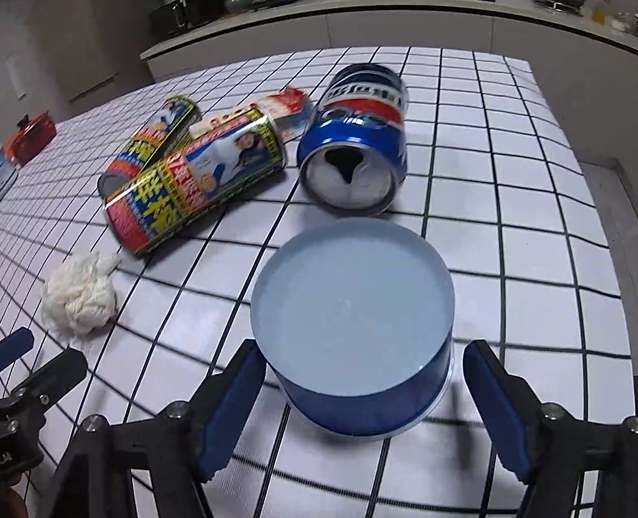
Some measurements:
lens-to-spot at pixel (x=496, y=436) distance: 72 millimeters.
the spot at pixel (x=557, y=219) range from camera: 164 millimeters.
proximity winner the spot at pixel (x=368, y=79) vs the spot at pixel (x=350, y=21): The spot at pixel (x=368, y=79).
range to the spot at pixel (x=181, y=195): 194 millimeters.
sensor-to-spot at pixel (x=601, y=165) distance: 1255 millimeters.
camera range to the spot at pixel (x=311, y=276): 108 millimeters.
